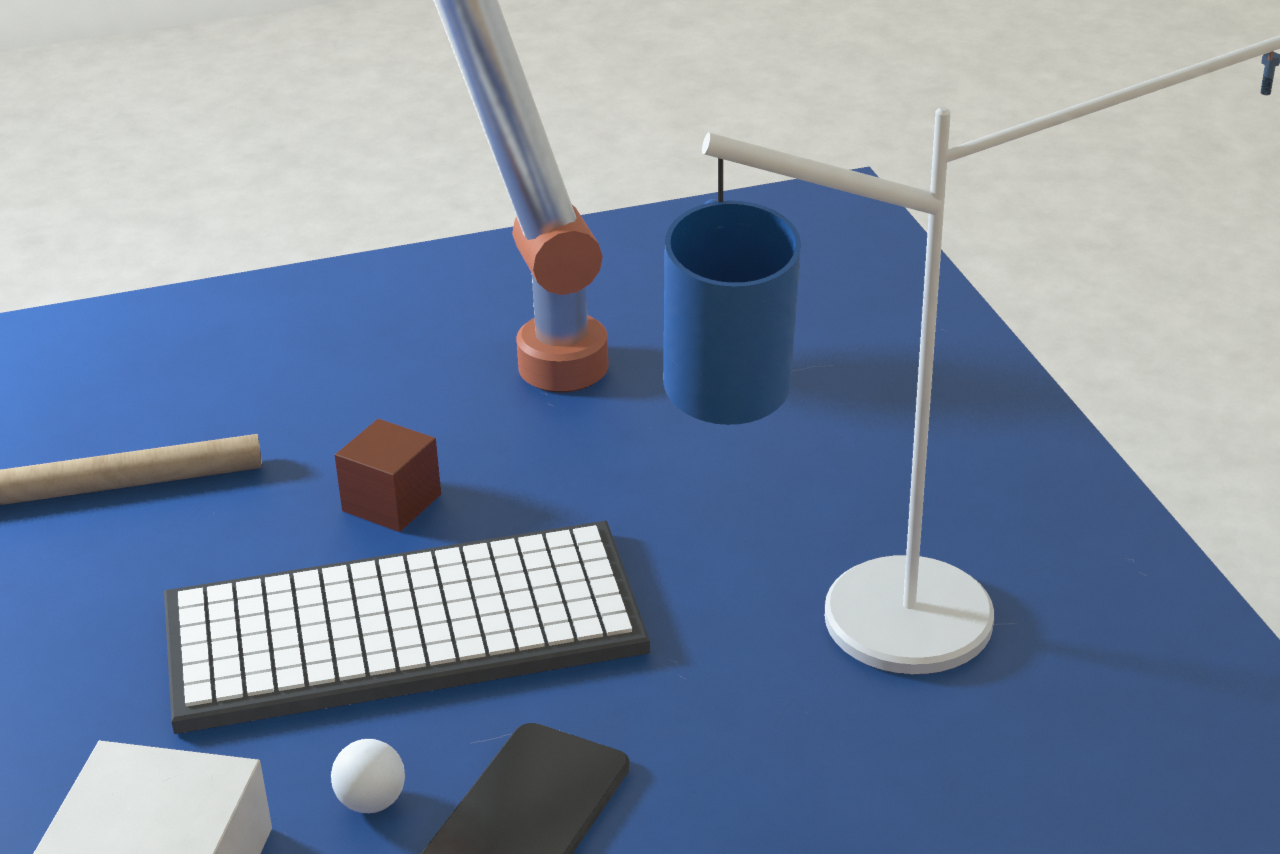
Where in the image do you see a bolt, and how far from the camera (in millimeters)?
(1269, 72), 1125 millimeters

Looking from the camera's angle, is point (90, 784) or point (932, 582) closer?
point (90, 784)

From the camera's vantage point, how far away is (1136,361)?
3.00 m

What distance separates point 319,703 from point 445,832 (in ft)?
0.47

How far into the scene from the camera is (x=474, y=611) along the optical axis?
4.322 ft

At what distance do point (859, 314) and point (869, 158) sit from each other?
6.447ft

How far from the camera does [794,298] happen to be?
1.12 m

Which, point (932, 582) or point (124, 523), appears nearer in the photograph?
point (932, 582)

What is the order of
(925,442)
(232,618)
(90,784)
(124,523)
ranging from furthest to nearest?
(124,523), (232,618), (925,442), (90,784)

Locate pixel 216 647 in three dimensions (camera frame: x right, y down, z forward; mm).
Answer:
(-269, 140, 1294)

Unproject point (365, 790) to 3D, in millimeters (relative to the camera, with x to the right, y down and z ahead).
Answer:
(-158, 209, 1169)

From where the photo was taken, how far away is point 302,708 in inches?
49.73

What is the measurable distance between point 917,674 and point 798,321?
425 mm

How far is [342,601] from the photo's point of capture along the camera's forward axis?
133.2cm

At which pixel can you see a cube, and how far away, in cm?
(388, 474), 138.9 cm

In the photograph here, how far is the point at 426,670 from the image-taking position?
50.24 inches

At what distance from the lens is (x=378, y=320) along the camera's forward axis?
164.6cm

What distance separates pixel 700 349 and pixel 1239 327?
214.5 centimetres

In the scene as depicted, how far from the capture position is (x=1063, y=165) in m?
3.51
